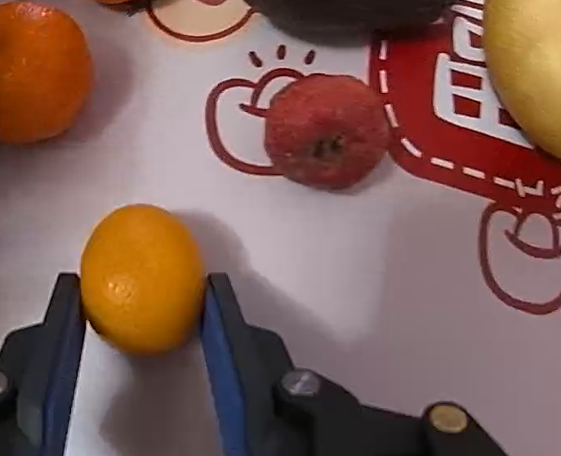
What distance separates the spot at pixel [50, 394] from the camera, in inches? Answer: ~3 in
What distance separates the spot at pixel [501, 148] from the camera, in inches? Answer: ~6 in
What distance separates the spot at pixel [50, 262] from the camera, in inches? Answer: ~5 in
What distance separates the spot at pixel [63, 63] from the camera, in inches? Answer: ~5 in
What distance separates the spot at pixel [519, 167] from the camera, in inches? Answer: ~6 in
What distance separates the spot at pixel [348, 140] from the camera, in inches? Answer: ~5 in
